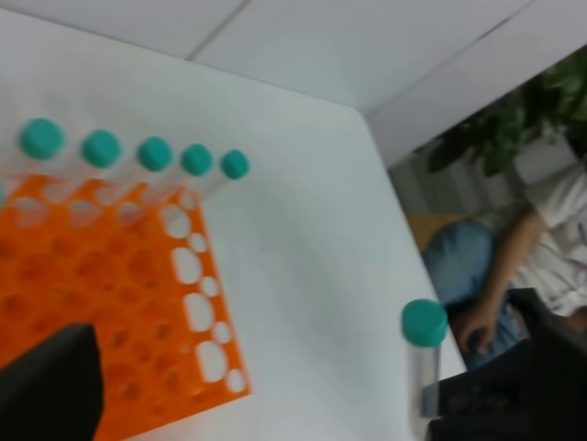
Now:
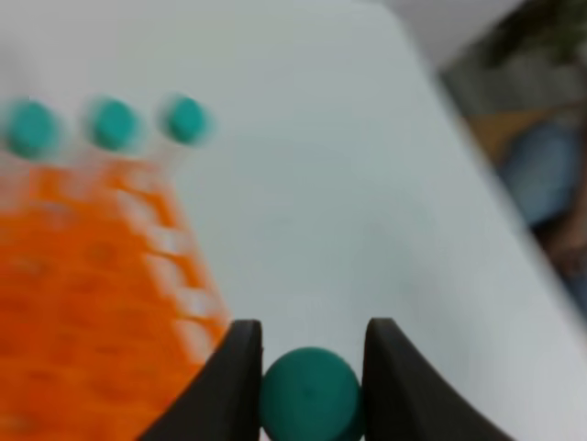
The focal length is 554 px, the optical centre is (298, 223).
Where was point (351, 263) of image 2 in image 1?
[304, 292]
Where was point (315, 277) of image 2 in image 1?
[278, 297]
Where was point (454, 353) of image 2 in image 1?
[371, 374]
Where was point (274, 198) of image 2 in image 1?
[254, 234]
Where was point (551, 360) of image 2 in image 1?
hidden
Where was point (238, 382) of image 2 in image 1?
on the gripper
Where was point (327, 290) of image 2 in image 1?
[285, 308]
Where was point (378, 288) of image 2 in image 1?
[321, 315]
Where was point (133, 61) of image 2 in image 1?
[170, 117]
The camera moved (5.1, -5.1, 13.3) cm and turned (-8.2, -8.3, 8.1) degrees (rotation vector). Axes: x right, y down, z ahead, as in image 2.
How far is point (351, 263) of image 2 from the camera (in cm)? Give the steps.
Match in image 1: (304, 292)
Lens distortion: small
With the camera's turn undone = (304, 292) rotated by (8.2, 8.3, -8.1) degrees = (389, 206)
Disparity in y = 206 − 263 = -57 px
Pixels from centre = 206 − 223 = -17 px
Depth = (focal length × move down − pixels from centre × move ahead) / disparity = (554 × (-5.1) − (-17) × 13.3) / (-57) = (-2825.4 − (-226.1)) / (-57) = -2599.3 / (-57) = 45.6 cm
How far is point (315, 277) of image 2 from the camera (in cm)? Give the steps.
Match in image 1: (278, 297)
Lens distortion: small
With the camera's turn undone = (278, 297) rotated by (8.2, 8.3, -8.1) degrees = (363, 214)
Disparity in y = 214 − 277 = -63 px
Pixels from centre = 214 − 223 = -9 px
Depth = (focal length × move down − pixels from centre × move ahead) / disparity = (554 × (-5.1) − (-9) × 13.3) / (-63) = (-2825.4 − (-119.7)) / (-63) = -2705.7 / (-63) = 42.9 cm
